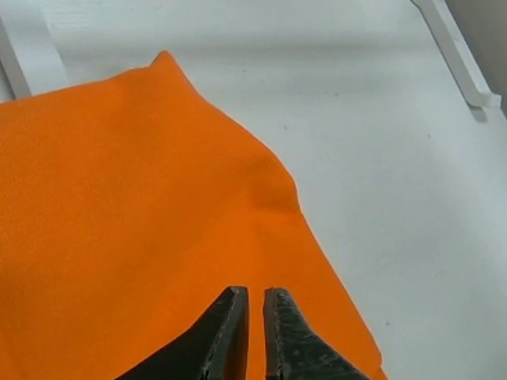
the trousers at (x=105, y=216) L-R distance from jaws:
0.080 metres to the left
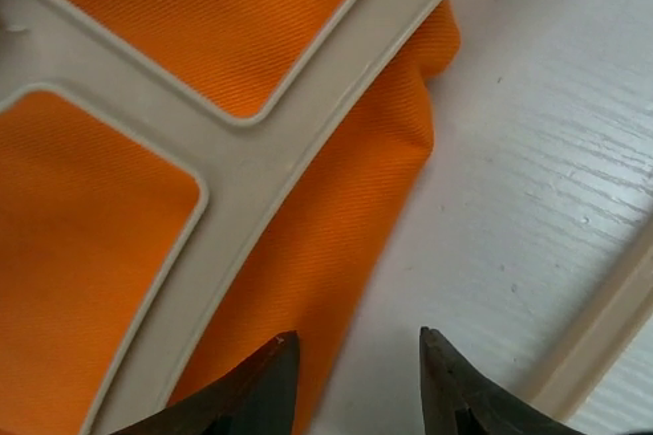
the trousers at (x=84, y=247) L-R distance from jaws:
0.096 metres to the left
